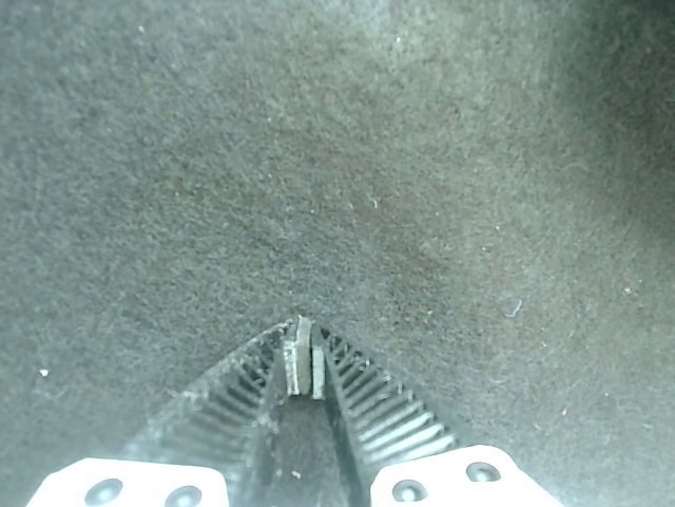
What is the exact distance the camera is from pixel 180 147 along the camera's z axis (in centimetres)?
11.7

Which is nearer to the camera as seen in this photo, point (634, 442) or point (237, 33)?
point (237, 33)

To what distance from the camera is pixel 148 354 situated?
12.5 centimetres

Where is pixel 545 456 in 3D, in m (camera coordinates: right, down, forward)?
(0.062, 0.062, 0.141)

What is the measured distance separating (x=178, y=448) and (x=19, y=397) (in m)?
0.062

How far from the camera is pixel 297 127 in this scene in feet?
0.376

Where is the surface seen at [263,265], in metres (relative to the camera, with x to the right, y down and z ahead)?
(-0.018, 0.005, 0.124)

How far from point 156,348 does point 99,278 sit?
2.3 centimetres

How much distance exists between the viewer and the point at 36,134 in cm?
10.9

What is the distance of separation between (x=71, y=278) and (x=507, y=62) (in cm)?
12.0

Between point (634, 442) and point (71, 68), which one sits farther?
point (634, 442)

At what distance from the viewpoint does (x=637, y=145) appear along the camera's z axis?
0.125m

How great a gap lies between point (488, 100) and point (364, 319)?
65 millimetres

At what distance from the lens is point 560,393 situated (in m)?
0.136

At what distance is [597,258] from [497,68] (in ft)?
0.185

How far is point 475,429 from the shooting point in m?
0.137

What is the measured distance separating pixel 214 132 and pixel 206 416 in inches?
2.51

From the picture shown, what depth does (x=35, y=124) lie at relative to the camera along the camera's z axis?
0.109 metres

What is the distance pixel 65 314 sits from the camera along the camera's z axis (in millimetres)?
121

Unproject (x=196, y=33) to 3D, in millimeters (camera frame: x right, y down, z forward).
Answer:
(-31, -48, 109)
